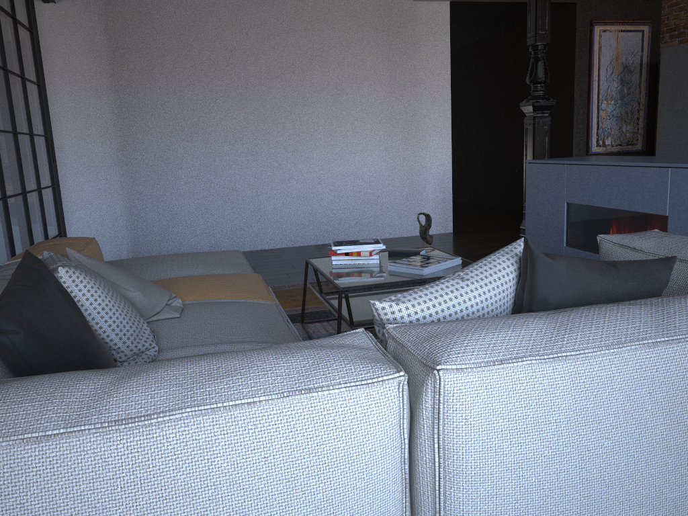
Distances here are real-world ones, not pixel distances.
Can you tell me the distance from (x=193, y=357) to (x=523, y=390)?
0.58 m

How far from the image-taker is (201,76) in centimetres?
568

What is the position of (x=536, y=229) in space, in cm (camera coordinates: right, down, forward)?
(139, -23, 431)

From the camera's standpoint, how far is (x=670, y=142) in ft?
19.6

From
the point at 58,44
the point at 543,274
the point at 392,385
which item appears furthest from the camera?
the point at 58,44

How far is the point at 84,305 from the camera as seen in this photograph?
1680mm

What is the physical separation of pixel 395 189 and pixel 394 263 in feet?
11.7

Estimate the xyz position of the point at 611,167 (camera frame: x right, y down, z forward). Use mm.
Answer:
(1564, -552, 3489)

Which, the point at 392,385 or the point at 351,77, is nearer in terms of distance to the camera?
the point at 392,385

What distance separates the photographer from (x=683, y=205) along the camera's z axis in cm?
301

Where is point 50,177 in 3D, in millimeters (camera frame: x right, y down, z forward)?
(-2232, -644, 4524)

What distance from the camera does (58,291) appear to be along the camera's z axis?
1.60 metres

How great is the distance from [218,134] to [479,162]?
15.2ft

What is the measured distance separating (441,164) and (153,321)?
4.80 metres

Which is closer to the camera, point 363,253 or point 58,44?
point 363,253

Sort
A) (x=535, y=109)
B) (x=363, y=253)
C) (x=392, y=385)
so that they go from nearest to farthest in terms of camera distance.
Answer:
(x=392, y=385)
(x=363, y=253)
(x=535, y=109)

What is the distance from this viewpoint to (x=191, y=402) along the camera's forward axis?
93cm

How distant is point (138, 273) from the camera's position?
10.7 ft

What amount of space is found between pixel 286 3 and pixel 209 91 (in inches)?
44.6

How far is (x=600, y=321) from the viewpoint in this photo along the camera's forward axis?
117 centimetres

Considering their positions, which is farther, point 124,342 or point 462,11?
point 462,11

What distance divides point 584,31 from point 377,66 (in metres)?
2.44

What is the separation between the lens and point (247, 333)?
2037 mm
